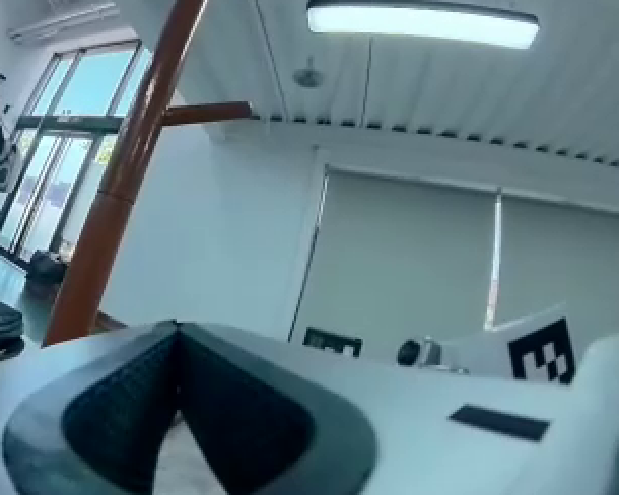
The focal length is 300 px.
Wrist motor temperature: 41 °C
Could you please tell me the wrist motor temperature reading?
41 °C
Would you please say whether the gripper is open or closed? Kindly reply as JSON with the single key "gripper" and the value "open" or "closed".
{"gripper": "closed"}
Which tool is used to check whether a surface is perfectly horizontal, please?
A spirit level
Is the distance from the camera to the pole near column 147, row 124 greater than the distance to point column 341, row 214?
nope
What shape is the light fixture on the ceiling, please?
A long rectangle
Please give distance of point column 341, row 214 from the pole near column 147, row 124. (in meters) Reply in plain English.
2.97 m or so.
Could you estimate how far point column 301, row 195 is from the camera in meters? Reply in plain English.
Estimated at 3.03 m.
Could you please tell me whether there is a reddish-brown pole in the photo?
Yes, there is a reddish-brown pole on the left side.
